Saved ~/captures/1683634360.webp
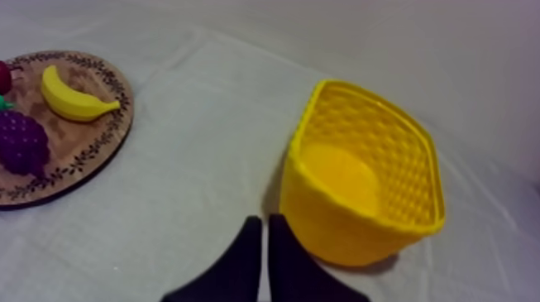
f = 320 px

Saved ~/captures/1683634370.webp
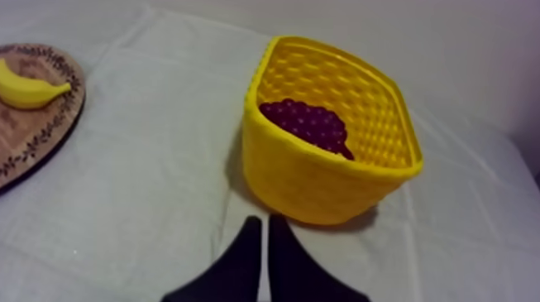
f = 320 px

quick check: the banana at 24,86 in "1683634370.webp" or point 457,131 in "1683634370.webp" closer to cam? banana at 24,86 in "1683634370.webp"
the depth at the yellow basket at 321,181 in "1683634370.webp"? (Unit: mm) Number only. 263
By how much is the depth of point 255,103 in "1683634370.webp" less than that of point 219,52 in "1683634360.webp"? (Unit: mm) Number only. 331
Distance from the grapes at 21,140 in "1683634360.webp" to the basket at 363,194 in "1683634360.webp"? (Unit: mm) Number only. 431
